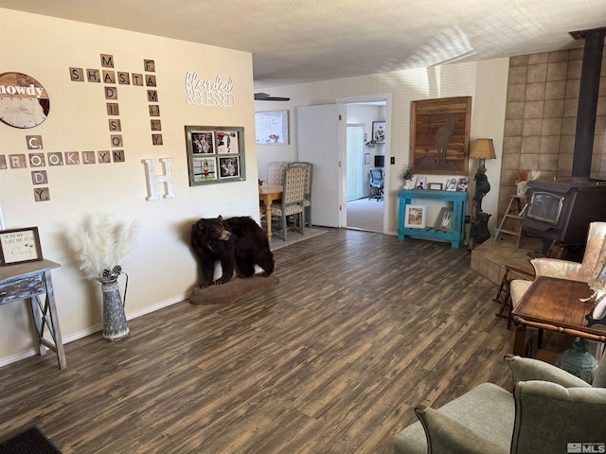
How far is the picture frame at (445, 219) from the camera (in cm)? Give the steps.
Endpoints: (443, 206), (443, 231)
Actual size ≈ 35.0 cm
Apparent size = 231 − 206 = 25 px
Focal length ≈ 400 px
Depth = focal length × actual size / apparent size = 400 × 35.0 / 25 = 560.0 cm
